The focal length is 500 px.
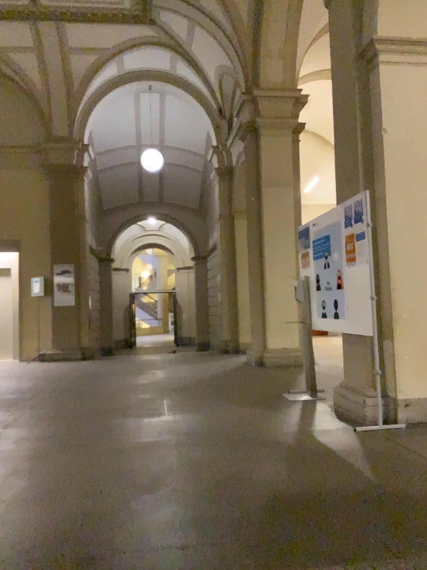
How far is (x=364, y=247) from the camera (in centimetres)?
404

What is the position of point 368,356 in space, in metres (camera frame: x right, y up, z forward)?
(1.32, -0.61, 4.21)

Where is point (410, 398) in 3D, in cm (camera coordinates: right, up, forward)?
(159, -92, 402)

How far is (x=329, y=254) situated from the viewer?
189 inches

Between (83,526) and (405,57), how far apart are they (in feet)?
13.9

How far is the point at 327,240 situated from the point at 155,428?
2390 millimetres

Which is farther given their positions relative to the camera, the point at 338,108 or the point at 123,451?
the point at 338,108

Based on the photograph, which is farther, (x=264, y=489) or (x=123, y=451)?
(x=123, y=451)

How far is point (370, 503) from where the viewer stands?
97.1 inches

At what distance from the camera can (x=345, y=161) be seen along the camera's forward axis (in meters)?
4.53

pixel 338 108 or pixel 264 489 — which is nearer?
pixel 264 489

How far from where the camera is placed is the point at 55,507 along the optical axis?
101 inches

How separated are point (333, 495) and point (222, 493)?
0.58 m

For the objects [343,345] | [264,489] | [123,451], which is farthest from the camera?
[343,345]

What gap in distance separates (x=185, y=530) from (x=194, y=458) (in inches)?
40.5

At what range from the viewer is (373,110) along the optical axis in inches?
167

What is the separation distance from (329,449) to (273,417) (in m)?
1.00

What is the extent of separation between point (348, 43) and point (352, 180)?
4.19 feet

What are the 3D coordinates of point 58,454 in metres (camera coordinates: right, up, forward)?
(-1.08, -1.18, 3.47)

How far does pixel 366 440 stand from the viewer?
3.57m

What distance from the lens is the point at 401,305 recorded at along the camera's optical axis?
13.4ft

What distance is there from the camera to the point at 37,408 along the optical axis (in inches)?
196

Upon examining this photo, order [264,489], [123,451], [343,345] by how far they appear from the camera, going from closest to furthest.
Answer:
[264,489]
[123,451]
[343,345]
